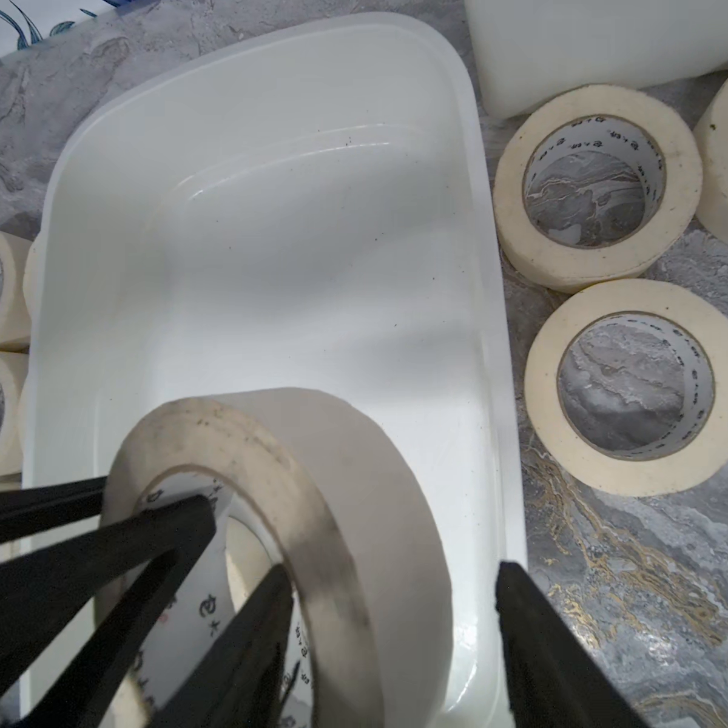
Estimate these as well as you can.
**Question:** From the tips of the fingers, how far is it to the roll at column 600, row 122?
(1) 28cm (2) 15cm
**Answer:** (1)

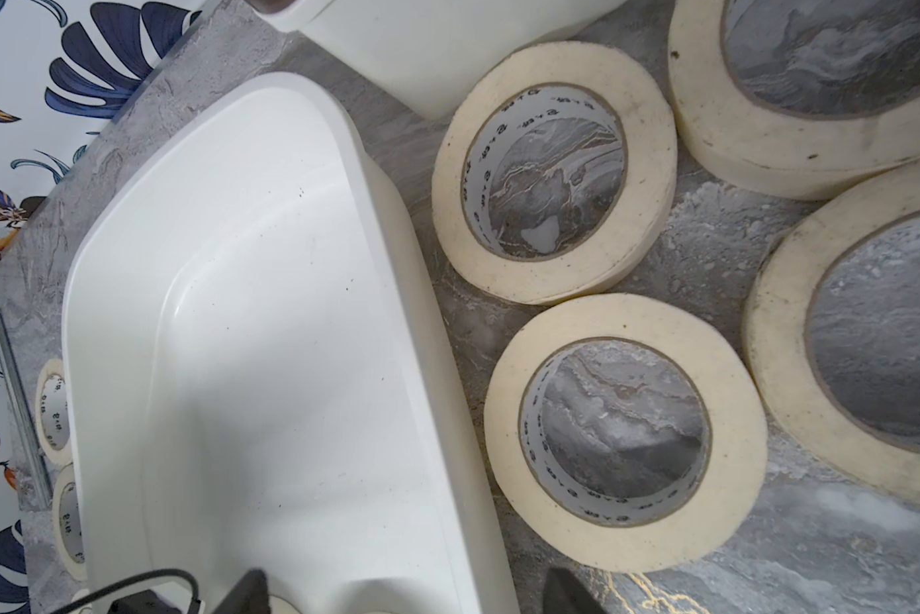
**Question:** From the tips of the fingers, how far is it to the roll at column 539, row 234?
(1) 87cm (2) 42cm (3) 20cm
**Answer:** (3)

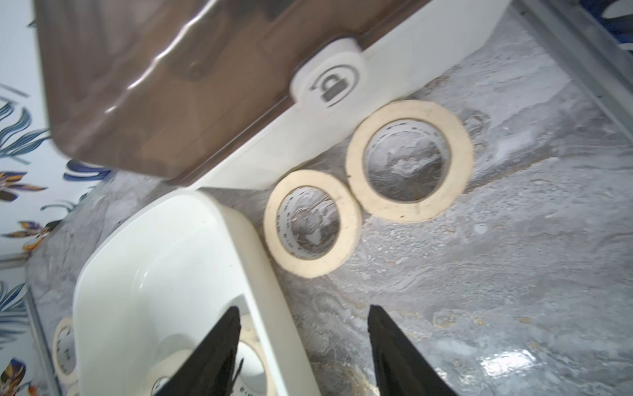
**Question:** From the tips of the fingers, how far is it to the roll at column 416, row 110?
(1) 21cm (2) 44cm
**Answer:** (1)

